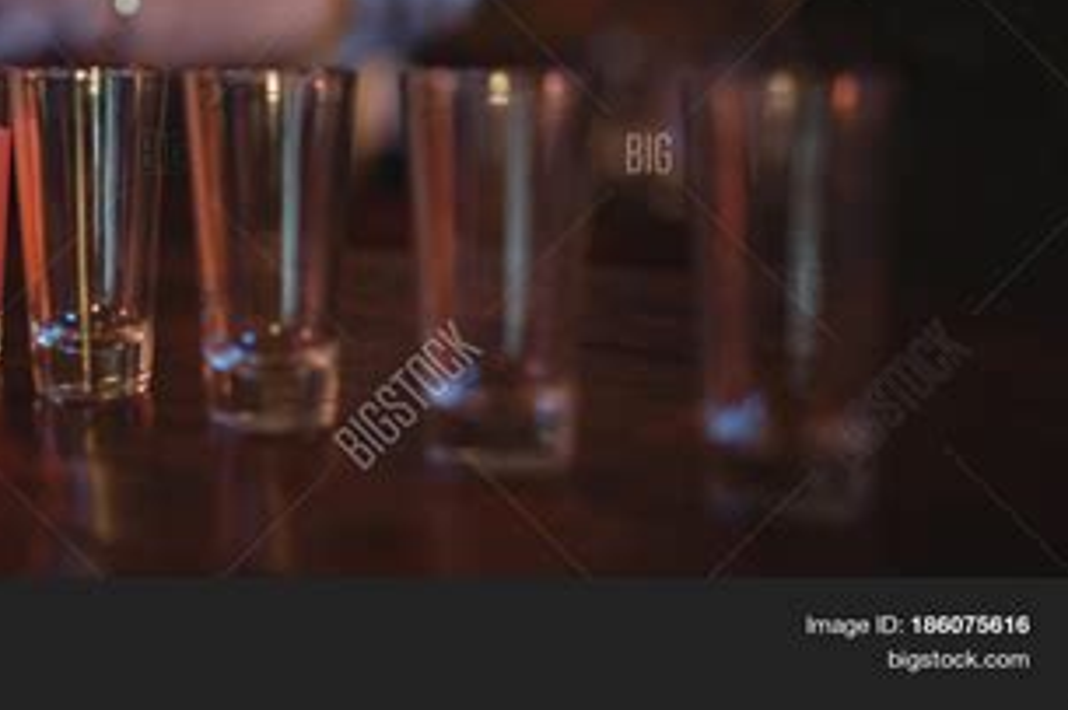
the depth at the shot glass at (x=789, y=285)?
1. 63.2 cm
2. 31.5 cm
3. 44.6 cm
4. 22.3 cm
1
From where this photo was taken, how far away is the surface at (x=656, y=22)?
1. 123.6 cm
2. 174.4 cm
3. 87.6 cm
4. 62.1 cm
2
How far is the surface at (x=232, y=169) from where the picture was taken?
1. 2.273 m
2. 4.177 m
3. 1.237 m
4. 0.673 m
4
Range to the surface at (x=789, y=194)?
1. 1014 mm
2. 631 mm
2
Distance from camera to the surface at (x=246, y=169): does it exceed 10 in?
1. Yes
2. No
1
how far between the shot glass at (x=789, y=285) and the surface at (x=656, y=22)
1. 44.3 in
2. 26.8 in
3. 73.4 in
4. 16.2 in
1
